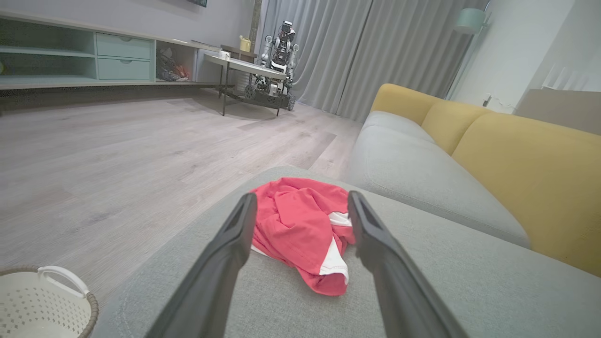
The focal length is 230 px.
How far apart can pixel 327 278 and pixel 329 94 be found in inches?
140.48

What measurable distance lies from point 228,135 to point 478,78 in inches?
99.53

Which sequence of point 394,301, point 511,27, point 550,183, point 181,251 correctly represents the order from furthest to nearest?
point 511,27, point 550,183, point 181,251, point 394,301

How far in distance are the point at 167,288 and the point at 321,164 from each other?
1418 millimetres

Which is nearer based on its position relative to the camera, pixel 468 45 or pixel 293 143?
pixel 293 143

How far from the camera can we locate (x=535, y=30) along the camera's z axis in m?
1.59

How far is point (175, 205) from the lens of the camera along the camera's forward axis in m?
0.90

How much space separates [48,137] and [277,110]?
194.9cm

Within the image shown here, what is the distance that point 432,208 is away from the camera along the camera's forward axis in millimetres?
679

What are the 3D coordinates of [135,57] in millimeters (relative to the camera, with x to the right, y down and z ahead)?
(-1230, -803, 1704)

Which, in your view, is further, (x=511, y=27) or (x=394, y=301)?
(x=511, y=27)

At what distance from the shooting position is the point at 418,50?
309.0 centimetres

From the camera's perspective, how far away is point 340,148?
2046 mm

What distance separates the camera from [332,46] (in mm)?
3369

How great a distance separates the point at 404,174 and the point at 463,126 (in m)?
1.13

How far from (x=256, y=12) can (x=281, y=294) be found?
348.5cm

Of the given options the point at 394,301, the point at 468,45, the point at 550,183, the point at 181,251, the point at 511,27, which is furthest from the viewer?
the point at 468,45

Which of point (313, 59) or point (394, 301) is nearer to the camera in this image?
point (394, 301)

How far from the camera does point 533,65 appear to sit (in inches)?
58.77

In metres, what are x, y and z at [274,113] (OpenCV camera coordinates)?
(-0.274, -0.568, 2.633)

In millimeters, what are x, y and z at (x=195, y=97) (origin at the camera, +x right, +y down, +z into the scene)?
(-1094, -702, 2443)

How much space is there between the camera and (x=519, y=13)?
73.95 inches

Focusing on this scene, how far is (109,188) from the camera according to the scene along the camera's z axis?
0.90 m
